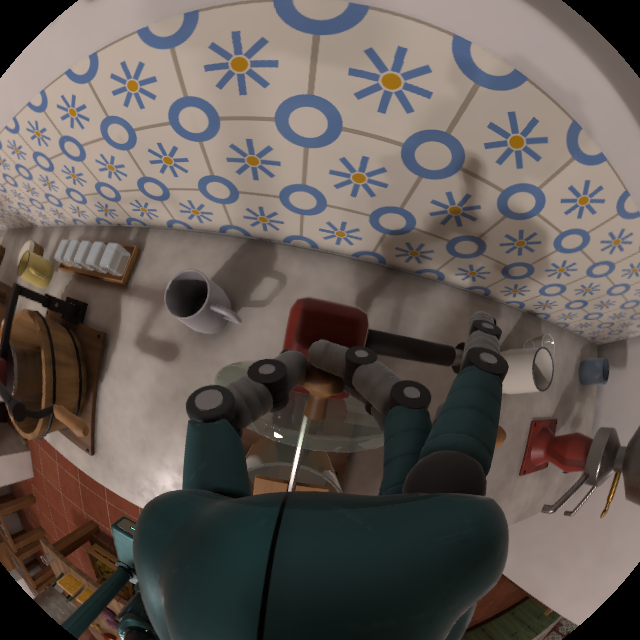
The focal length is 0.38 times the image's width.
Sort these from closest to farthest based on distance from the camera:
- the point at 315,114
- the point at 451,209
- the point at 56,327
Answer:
the point at 315,114 < the point at 451,209 < the point at 56,327

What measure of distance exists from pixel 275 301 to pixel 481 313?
37.2cm

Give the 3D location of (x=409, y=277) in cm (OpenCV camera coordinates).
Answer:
(18.8, -8.9, 47.9)

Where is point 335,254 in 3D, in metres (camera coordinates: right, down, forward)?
(0.031, -0.132, 0.474)

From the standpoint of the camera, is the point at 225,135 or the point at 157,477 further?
the point at 157,477

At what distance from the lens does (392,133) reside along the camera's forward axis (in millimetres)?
189

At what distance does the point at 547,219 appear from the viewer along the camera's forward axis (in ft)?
0.687

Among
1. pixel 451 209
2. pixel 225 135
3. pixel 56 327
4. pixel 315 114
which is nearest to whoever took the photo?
pixel 315 114

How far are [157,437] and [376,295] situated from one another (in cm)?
52.3

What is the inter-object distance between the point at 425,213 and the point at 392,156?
0.110 meters

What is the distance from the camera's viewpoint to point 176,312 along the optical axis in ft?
1.126

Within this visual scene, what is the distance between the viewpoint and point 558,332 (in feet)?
1.663

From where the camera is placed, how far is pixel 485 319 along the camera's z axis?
10.4 cm

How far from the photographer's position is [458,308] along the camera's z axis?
1.564 ft

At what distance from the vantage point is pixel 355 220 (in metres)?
0.357

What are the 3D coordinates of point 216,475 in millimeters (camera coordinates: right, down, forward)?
(-33, 50, 62)

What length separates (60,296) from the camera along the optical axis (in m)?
0.387

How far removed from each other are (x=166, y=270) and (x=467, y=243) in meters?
0.577

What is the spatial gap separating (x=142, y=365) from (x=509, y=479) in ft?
3.023

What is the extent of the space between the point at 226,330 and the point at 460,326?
0.482 metres

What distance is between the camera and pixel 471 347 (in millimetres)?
83

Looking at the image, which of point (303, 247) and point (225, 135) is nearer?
point (225, 135)

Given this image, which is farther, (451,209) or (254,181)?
(254,181)
